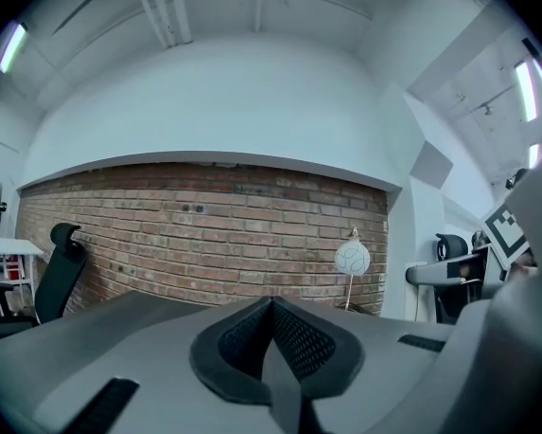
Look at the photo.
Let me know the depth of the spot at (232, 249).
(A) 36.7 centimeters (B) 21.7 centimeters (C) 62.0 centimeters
C
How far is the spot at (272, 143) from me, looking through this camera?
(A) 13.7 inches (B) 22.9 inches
B
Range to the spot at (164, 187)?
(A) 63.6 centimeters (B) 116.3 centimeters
A
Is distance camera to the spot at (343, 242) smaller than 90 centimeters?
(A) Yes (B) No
A
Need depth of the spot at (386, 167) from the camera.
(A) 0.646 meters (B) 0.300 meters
A
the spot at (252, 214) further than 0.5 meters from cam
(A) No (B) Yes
B
